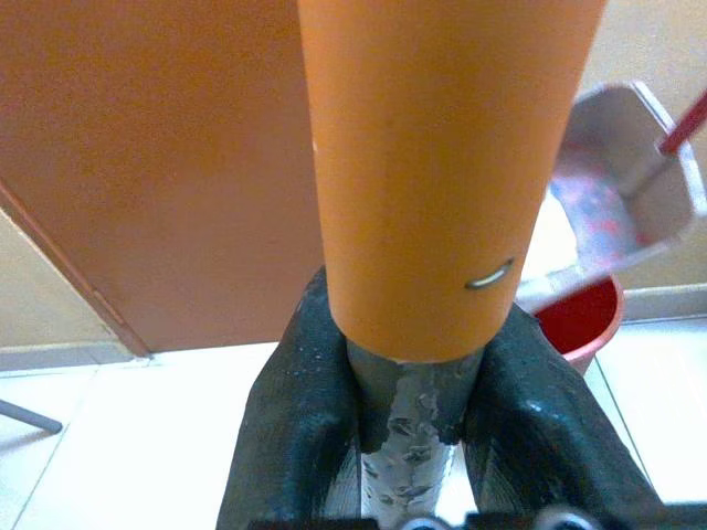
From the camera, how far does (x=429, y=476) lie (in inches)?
3.41

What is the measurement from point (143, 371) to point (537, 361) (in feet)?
3.673

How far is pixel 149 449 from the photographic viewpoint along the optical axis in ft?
2.909

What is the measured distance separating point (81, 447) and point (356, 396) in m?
1.077

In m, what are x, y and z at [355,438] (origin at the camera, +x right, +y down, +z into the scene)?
(-0.001, 0.025, 0.063)

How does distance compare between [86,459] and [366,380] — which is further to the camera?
[86,459]

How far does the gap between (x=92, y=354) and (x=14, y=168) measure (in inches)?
19.22

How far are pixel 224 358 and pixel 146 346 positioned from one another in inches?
7.56

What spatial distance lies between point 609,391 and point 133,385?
0.992 m

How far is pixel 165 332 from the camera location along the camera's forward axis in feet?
3.290

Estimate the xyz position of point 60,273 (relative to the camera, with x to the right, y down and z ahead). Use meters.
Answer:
(-0.589, 0.018, 0.875)

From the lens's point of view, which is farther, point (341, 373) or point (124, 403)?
point (124, 403)

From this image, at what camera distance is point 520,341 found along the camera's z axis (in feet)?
0.221

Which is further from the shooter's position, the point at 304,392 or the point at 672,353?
the point at 672,353

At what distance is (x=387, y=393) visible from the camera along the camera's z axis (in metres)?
0.066

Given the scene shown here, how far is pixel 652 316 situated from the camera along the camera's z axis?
0.918 m

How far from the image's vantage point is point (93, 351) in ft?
3.382

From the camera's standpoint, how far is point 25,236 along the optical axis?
32.15 inches

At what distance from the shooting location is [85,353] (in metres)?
1.037

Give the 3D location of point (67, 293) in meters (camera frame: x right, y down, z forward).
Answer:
(-0.599, 0.060, 0.913)

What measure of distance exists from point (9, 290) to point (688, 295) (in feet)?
4.464
